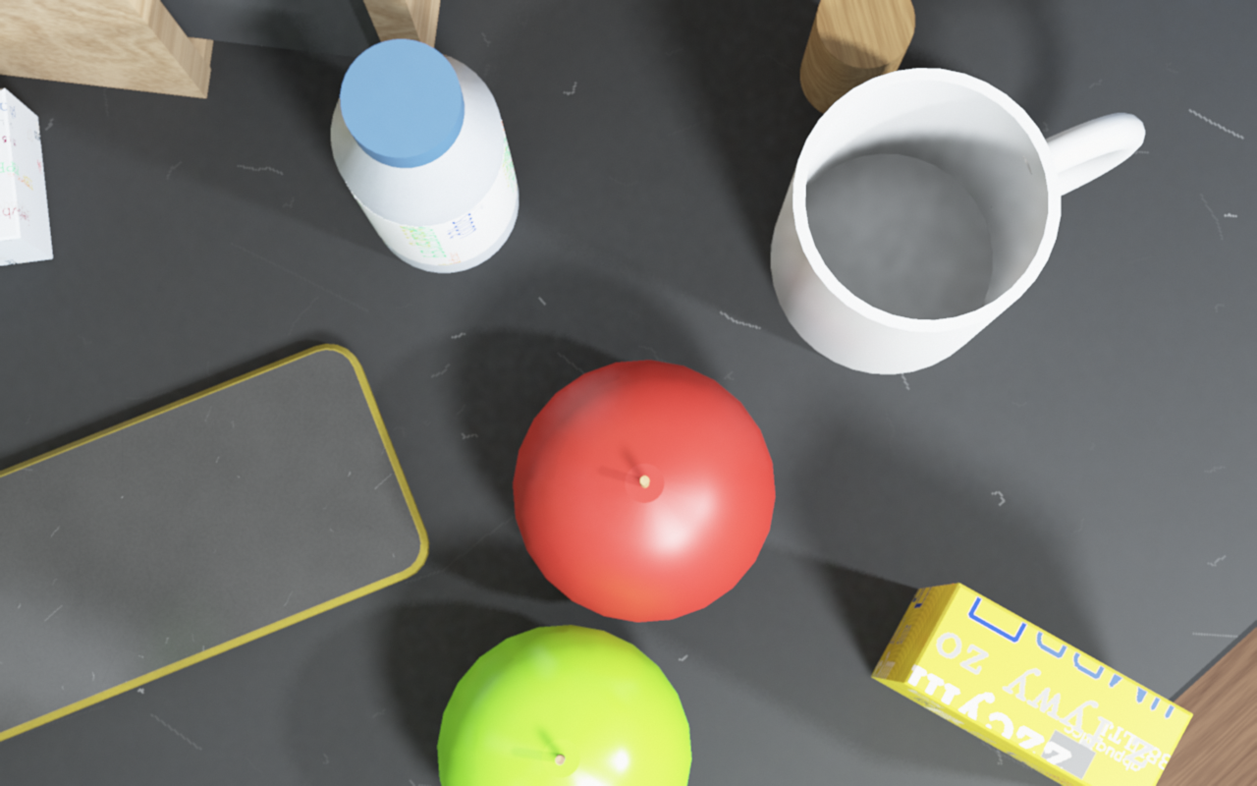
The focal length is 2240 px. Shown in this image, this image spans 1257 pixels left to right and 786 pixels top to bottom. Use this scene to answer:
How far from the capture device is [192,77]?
0.668 metres

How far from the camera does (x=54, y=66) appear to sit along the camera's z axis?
67.1 cm

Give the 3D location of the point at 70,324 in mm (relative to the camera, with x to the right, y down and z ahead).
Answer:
(-170, -21, 683)

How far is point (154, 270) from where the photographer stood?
685 millimetres

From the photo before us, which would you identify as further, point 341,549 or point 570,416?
point 341,549

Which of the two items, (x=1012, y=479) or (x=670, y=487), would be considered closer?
(x=670, y=487)

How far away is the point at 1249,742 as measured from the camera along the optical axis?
1.461 m

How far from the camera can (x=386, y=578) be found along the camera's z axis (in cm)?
66.7

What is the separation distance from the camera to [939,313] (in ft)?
2.227

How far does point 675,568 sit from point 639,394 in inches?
1.92

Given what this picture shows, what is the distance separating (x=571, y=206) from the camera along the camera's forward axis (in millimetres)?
686

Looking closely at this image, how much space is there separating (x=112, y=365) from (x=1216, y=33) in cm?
35.3

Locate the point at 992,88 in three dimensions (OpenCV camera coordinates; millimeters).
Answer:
(96, -80, 592)

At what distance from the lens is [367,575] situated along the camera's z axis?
2.187 feet

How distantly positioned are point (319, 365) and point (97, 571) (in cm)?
9.0

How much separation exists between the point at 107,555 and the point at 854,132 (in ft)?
0.830
